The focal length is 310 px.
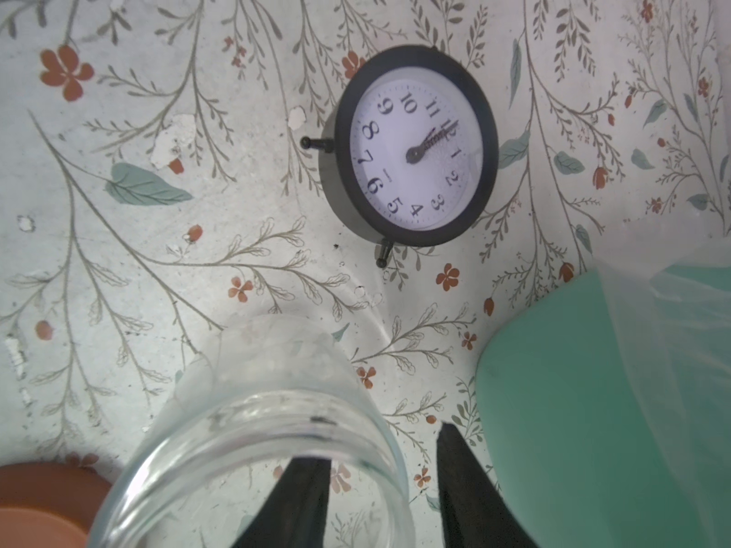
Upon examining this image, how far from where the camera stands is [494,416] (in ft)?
0.628

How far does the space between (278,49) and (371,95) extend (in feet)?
0.194

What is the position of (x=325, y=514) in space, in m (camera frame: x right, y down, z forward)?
(-0.012, 0.070, 0.098)

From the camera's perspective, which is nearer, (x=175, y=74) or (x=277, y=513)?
(x=277, y=513)

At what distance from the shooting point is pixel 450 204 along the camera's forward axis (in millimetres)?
158

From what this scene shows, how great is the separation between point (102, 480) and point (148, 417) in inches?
1.27

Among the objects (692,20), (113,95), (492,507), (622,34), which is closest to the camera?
(492,507)

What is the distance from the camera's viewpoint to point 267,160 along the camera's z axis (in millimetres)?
162

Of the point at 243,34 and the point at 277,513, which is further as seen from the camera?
the point at 243,34

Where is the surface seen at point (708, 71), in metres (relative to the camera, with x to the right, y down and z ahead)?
(0.312, -0.172, 0.254)

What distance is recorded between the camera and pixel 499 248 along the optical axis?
0.209 m

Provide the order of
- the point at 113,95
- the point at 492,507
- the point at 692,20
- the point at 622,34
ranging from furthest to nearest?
the point at 692,20 > the point at 622,34 > the point at 113,95 > the point at 492,507

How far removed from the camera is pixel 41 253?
0.141 meters

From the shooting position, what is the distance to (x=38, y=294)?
14.3cm

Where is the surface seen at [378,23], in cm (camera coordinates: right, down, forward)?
(0.8, -13.1, 16.9)

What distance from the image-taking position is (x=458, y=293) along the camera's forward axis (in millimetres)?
204

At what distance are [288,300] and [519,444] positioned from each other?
0.149 meters

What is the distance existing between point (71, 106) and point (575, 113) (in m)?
0.296

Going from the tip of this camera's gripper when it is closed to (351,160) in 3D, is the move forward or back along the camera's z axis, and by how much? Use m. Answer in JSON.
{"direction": "forward", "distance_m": 0.041}

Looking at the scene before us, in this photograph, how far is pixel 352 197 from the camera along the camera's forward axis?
5.47 inches

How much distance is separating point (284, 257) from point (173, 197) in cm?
5.7

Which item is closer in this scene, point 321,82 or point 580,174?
point 321,82

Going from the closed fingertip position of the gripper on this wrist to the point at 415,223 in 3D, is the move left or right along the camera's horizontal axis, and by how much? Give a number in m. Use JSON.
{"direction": "right", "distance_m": 0.020}

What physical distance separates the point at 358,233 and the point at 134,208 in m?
0.106

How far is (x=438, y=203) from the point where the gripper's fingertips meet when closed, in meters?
0.109

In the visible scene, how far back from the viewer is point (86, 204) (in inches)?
5.65

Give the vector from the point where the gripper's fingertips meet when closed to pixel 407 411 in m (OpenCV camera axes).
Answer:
(0.022, 0.035, 0.106)
